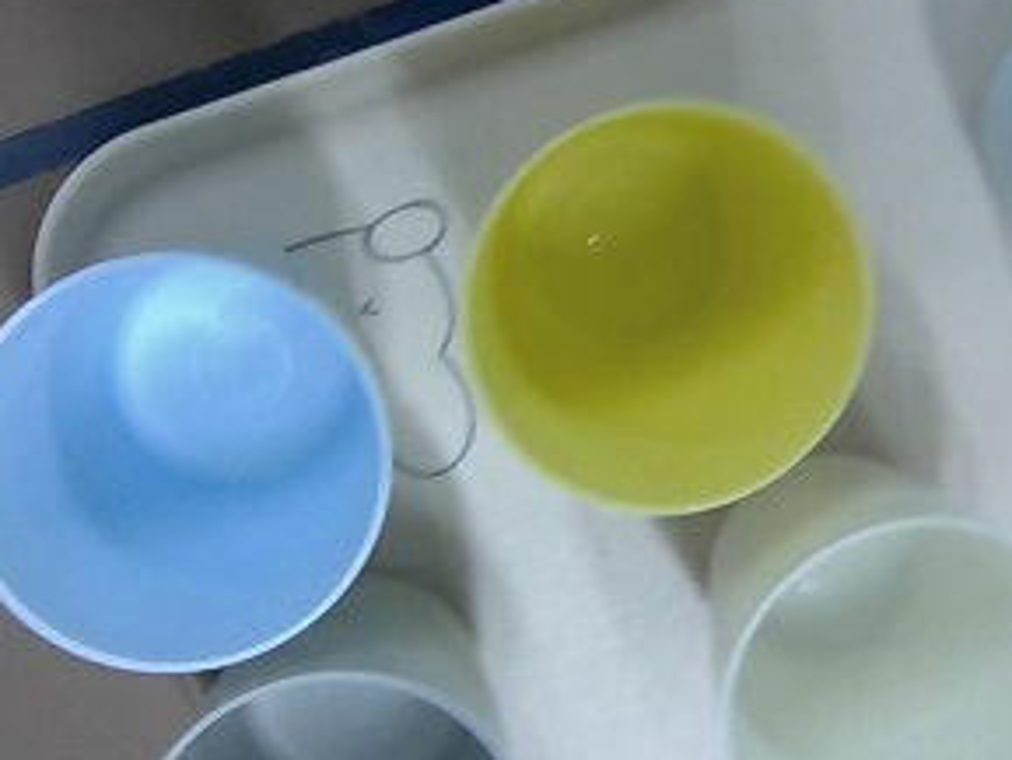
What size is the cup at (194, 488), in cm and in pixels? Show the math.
Real size ~ 7.5 cm
Opposite edges: (17, 311), (317, 611)
Size in pixels = sqrt((317 - 17)**2 + (611 - 311)**2) = 424 px
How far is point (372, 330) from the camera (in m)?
0.370
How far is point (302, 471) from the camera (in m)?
0.361
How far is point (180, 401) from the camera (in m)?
0.366
